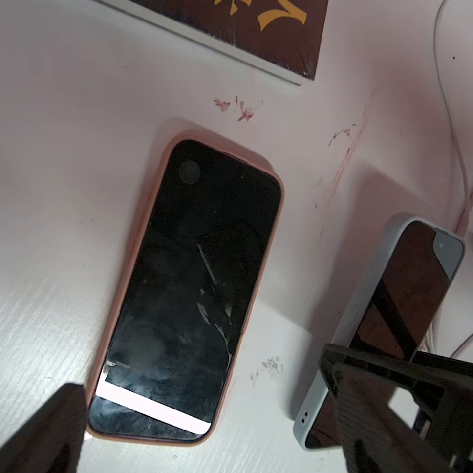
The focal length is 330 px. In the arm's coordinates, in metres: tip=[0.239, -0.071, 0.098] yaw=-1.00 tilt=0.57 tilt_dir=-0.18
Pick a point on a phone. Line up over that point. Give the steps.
Phone: at (184, 299)
Going straight down, the gripper lands at: (148, 302)
Error right in the picture ≈ 0.020 m
Error up in the picture ≈ -0.001 m
Picture right, in the arm's axes = (cos(yaw), sin(yaw)) = (cos(-1.00), sin(-1.00)) = (0.540, -0.841)
Picture up, in the arm's axes = (-sin(yaw), cos(yaw)) = (0.841, 0.540)
Move = error right × picture right + error up × picture up = 0.020 × (0.540, -0.841) + (-0.001) × (0.841, 0.540) = (0.010, -0.017) m
Target = tip + move = (0.239, -0.071) + (0.010, -0.017) = (0.249, -0.088) m
Length of the move = √(0.010² + (-0.017)²) = 0.01972 m
Already lined up (within 0.02 m)? 0.01972 < 0.02, so yes
